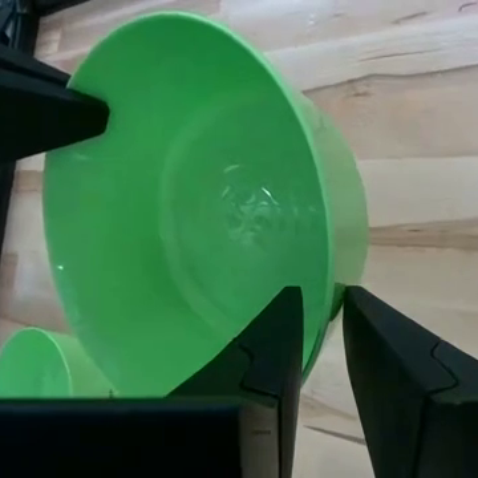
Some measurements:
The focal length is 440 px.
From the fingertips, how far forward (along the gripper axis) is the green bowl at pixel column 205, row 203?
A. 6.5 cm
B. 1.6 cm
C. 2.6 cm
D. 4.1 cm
A
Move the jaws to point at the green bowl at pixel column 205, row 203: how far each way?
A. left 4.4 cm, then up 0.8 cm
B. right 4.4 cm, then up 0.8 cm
A
